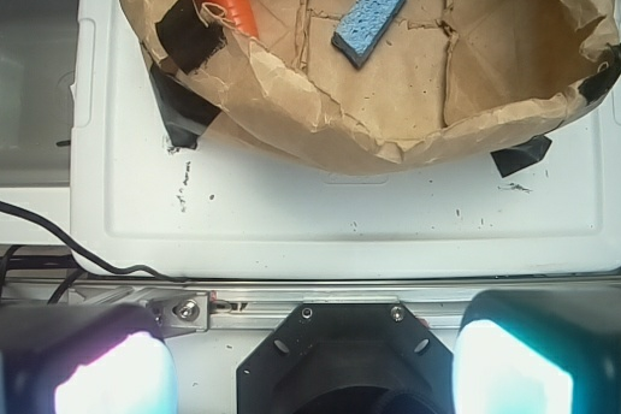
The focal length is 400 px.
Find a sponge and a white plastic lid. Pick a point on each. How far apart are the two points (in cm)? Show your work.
Sponge: pixel (371, 13), depth ≈ 26.7 cm
White plastic lid: pixel (355, 220), depth ≈ 27.5 cm
Gap in the image plane ≈ 14.1 cm
Depth gap = 27.5 - 26.7 = 0.8 cm
Total distance = √(gap in the image plane² + depth gap²) = √(14.1² + 0.8²) = 14.1 cm
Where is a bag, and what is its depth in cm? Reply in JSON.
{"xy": [330, 124], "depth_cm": 15.4}
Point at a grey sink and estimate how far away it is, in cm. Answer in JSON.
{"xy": [0, 76], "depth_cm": 36.3}
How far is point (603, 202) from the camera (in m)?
0.27
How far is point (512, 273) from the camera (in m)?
0.27
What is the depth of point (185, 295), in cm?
26.7
